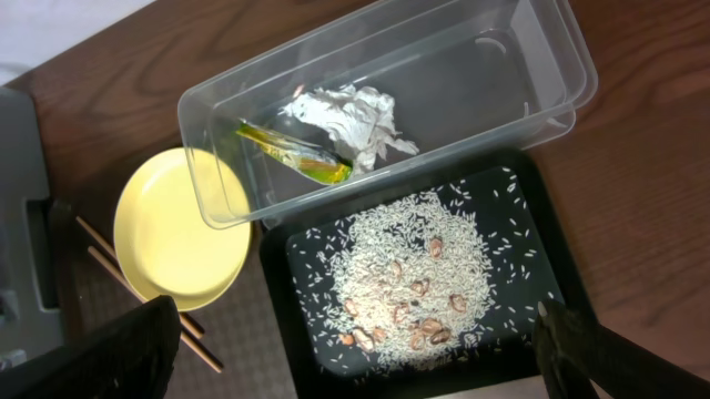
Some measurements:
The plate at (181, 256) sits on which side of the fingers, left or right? Left.
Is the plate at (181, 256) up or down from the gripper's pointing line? Down.
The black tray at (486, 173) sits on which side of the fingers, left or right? Right.
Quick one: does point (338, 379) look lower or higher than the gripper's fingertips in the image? Lower.
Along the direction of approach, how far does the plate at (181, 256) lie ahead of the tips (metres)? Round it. 0.29 metres.
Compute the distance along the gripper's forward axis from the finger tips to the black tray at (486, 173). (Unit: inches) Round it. 10 inches.
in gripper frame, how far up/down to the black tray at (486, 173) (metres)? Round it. Down by 0.05 metres.
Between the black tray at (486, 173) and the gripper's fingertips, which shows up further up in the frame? The black tray at (486, 173).
